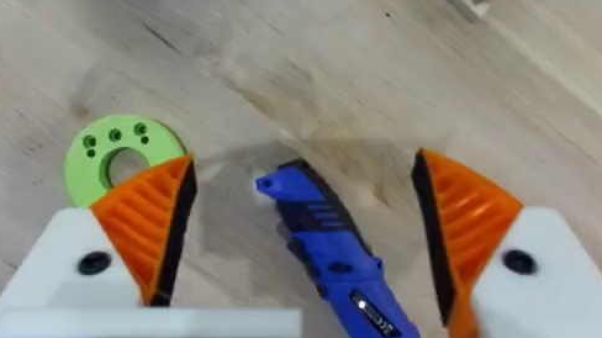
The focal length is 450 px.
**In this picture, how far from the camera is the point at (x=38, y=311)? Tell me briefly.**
In this image, the depth of the point at (x=38, y=311) is roughly 103 millimetres.

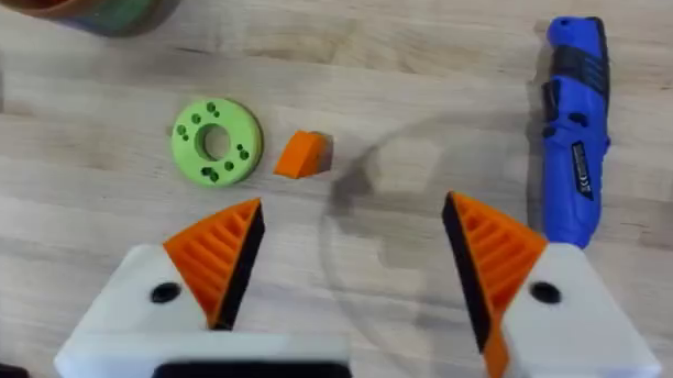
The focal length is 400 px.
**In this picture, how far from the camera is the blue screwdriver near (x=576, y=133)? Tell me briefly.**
In this image, the depth of the blue screwdriver near (x=576, y=133) is roughly 341 millimetres.

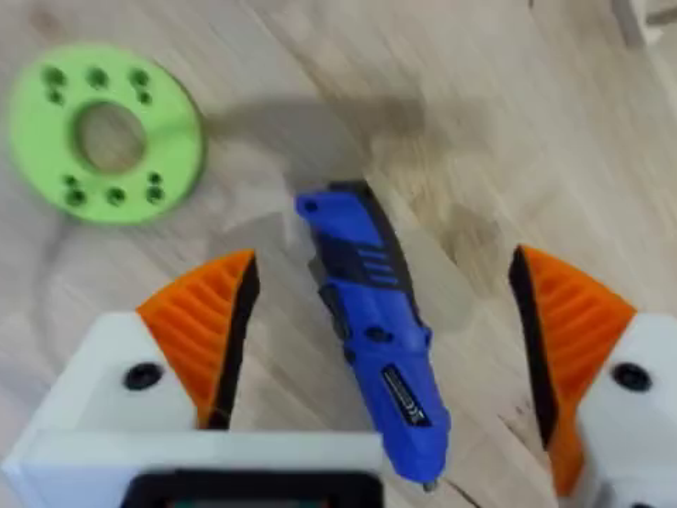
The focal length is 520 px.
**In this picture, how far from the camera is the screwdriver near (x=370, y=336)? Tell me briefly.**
In this image, the depth of the screwdriver near (x=370, y=336) is roughly 305 millimetres.

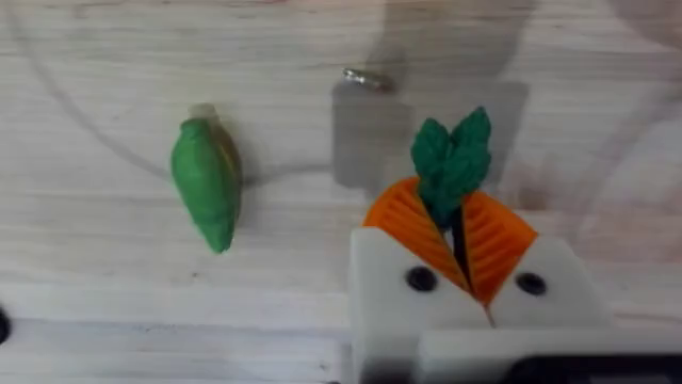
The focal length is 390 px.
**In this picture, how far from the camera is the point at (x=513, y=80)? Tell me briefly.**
In this image, the depth of the point at (x=513, y=80) is roughly 213 millimetres.

